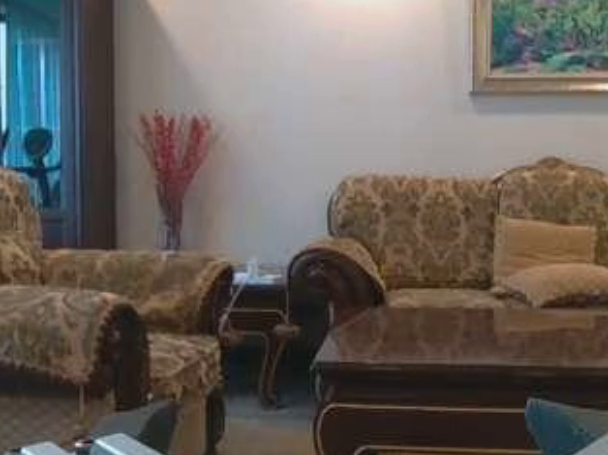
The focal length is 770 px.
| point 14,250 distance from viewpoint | 87.0 in |
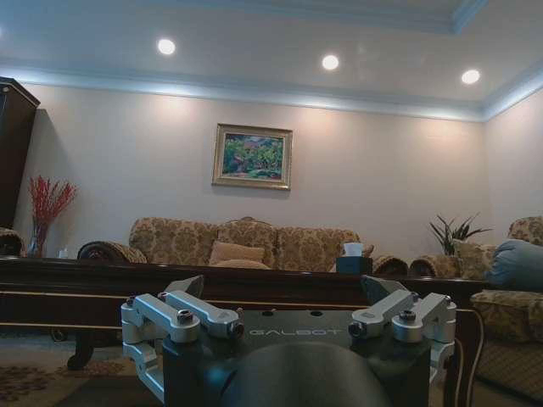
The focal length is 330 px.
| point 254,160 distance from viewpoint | 136.8 in |
